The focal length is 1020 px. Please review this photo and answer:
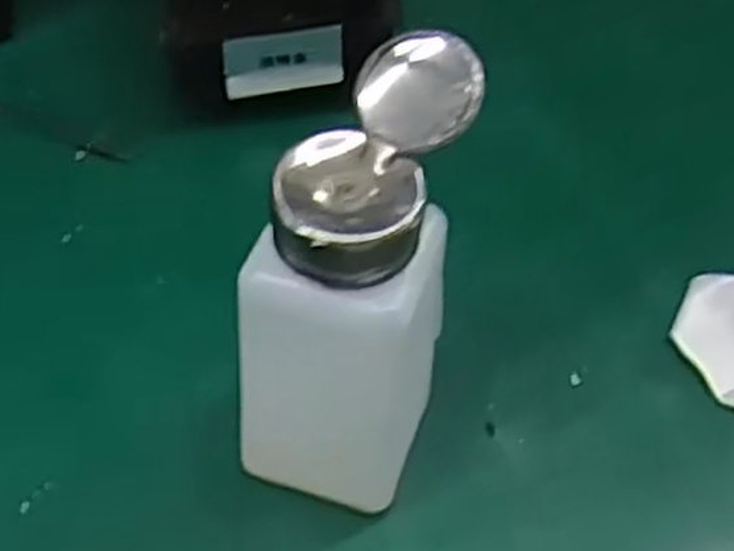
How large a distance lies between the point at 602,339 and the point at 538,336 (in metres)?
0.03

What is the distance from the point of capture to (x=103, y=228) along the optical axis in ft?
1.36

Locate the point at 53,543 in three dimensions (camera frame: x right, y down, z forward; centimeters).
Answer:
(-10.0, 8.5, 32.6)

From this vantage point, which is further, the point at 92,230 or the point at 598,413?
the point at 92,230

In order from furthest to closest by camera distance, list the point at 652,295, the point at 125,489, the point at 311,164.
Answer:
1. the point at 652,295
2. the point at 125,489
3. the point at 311,164

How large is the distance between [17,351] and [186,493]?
9.4cm

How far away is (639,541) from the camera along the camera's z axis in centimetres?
33.7

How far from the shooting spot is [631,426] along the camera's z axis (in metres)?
0.36

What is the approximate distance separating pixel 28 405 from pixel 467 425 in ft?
0.51

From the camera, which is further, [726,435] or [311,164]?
[726,435]

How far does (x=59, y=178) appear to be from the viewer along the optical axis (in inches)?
16.81

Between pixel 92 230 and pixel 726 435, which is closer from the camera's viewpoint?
pixel 726 435

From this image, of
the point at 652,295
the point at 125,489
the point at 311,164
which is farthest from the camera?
the point at 652,295

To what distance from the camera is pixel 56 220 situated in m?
0.42

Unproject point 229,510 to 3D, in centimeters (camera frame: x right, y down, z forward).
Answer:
(-4.5, 7.8, 33.8)

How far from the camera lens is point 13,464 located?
34.8cm

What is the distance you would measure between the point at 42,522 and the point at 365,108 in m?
0.17

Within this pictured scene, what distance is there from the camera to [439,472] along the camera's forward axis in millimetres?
350

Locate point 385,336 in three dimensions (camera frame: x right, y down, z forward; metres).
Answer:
(0.005, 0.016, 0.268)

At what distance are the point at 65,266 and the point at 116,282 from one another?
22 millimetres

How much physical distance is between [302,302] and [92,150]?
199 millimetres

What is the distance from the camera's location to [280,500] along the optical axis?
34.1cm

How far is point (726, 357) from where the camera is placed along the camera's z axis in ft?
1.24
